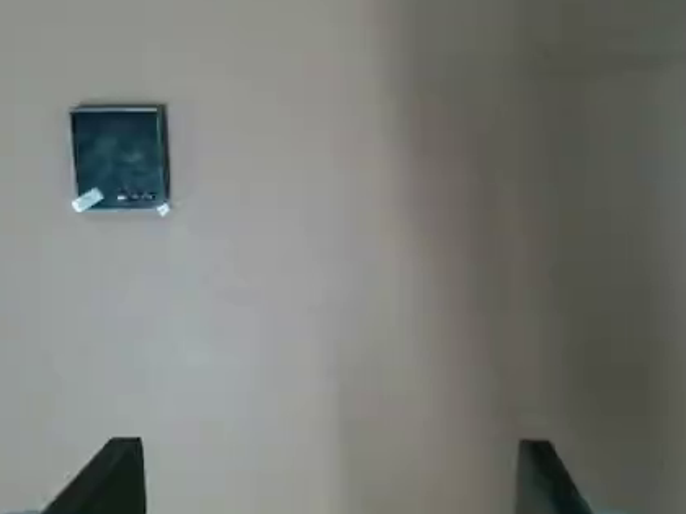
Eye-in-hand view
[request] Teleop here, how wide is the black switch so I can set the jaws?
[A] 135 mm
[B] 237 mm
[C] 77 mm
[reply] C
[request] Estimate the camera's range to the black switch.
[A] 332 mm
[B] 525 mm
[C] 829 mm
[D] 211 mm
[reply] B
